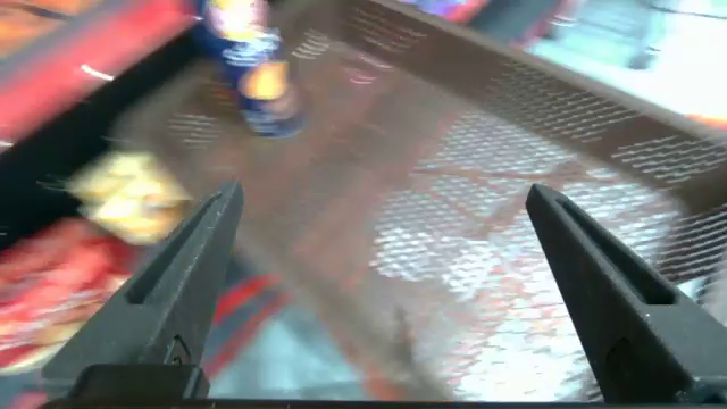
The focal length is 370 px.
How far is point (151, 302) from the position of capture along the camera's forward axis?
0.242 feet

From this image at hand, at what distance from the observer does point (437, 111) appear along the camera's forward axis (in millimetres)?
488

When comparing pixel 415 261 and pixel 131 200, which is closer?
pixel 415 261

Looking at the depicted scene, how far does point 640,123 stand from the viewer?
1.186 ft

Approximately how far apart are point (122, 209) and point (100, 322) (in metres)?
0.65

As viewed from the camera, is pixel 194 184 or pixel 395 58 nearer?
pixel 194 184

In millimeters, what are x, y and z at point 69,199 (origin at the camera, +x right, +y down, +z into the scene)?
(-537, -12, 680)

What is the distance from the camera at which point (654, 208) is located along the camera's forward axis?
0.39m

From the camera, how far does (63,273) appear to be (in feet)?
1.95

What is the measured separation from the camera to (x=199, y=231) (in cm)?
9.4

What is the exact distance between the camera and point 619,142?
387 mm

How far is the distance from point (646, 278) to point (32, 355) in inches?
32.83

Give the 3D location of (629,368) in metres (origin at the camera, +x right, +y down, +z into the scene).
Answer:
(0.054, 0.033, 0.074)

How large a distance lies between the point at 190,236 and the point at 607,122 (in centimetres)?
42.5

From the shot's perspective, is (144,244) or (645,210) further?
(144,244)

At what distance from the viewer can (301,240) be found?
0.43 meters

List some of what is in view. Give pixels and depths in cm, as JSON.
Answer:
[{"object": "can", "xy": [252, 63], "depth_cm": 42.7}]
